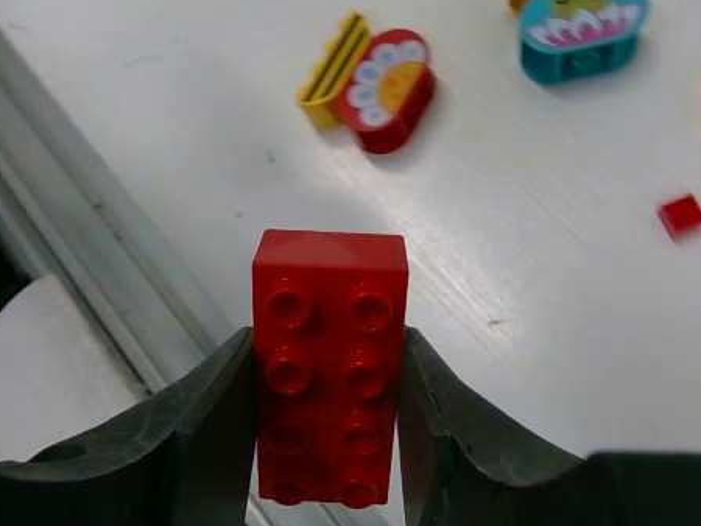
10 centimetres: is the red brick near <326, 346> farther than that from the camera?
yes
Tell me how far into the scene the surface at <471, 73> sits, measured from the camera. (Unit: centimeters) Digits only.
34.8
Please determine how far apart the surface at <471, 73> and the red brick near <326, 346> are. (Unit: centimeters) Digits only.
26.5
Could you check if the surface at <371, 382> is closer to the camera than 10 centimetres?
no
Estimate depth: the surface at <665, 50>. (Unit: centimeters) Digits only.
32.3
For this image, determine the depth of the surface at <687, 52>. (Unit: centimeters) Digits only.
32.0
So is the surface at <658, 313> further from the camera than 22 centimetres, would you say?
yes
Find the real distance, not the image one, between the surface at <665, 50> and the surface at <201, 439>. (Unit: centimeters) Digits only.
33.3
